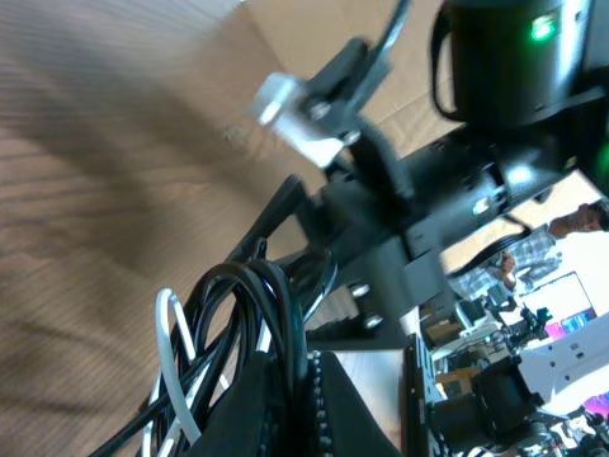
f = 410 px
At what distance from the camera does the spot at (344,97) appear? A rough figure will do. 7 in
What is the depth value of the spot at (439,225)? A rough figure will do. 8 in
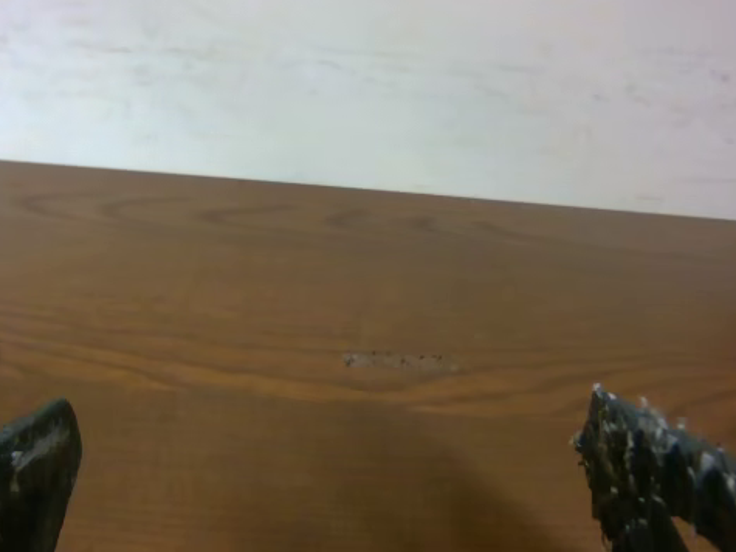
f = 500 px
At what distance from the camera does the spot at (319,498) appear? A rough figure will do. 10 in
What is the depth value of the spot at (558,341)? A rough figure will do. 16 in
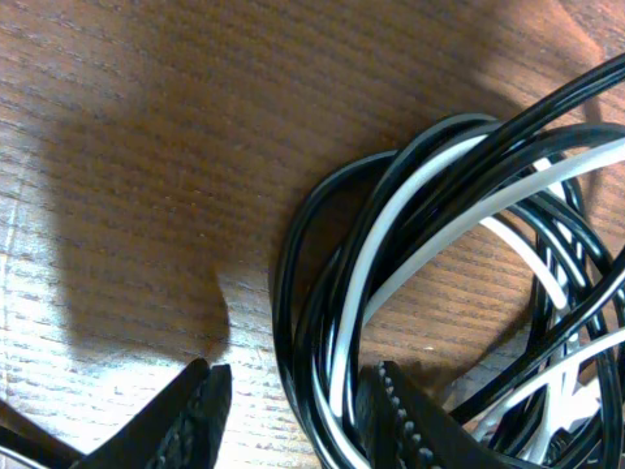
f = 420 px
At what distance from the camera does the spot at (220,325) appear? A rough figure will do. 4 in
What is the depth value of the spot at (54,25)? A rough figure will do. 3 in
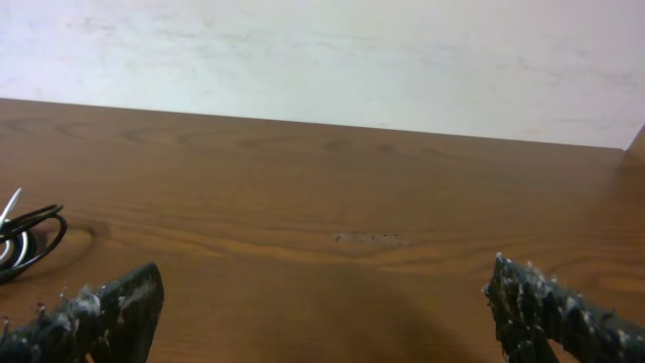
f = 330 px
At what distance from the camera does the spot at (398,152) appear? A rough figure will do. 21 in
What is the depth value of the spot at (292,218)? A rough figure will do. 15 in
